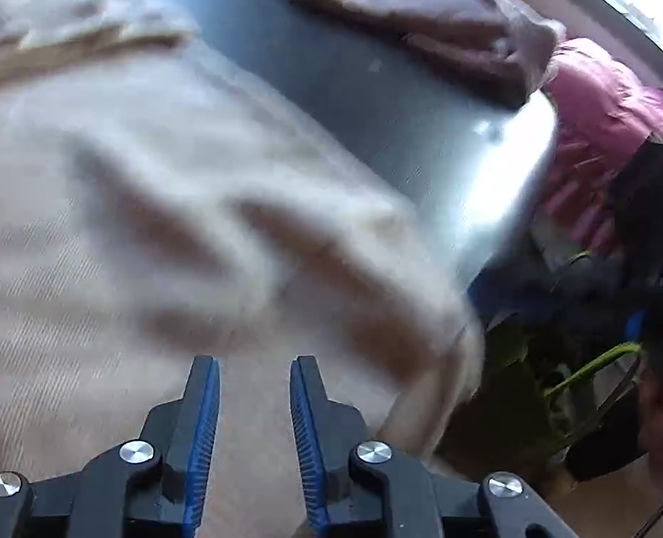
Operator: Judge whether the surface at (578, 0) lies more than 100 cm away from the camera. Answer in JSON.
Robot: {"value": true}
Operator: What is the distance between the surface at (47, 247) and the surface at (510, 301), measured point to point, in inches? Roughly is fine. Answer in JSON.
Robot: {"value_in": 9}
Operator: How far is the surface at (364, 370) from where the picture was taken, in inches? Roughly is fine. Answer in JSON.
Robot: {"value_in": 8}
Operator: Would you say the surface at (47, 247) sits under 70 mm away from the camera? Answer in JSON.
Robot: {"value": false}
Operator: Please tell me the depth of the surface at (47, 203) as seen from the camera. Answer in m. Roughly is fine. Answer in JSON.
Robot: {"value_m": 0.18}
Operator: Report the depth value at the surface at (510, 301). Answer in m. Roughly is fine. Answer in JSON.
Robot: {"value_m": 0.22}
